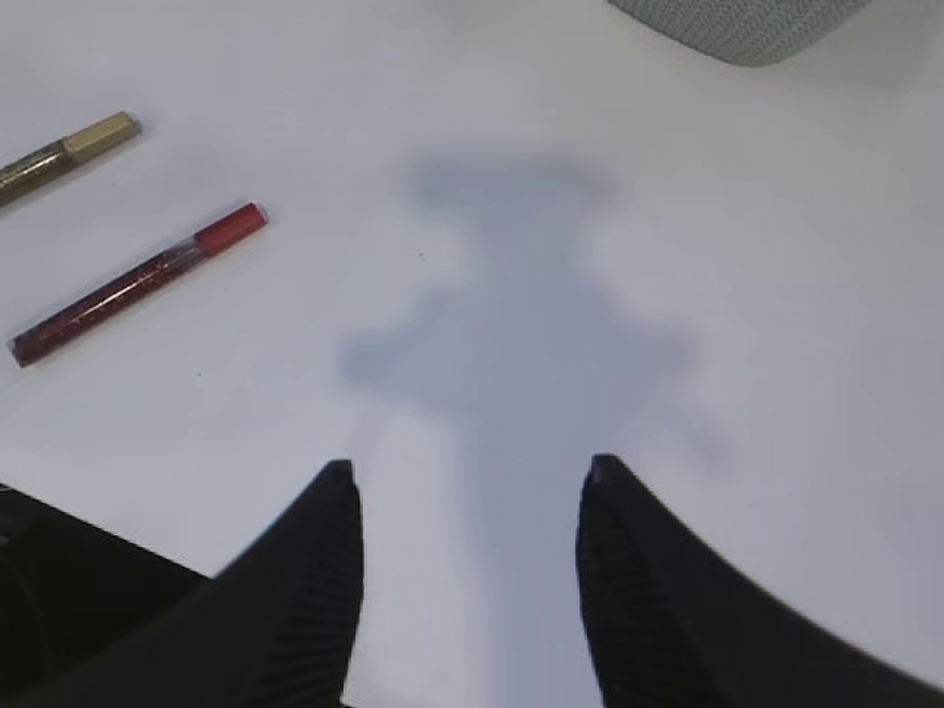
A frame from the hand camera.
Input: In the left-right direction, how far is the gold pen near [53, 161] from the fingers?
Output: Left by 0.196m.
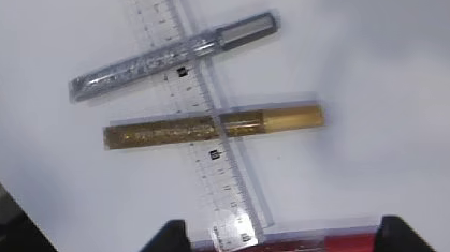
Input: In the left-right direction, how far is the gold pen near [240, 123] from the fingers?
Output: Left by 0.019m.
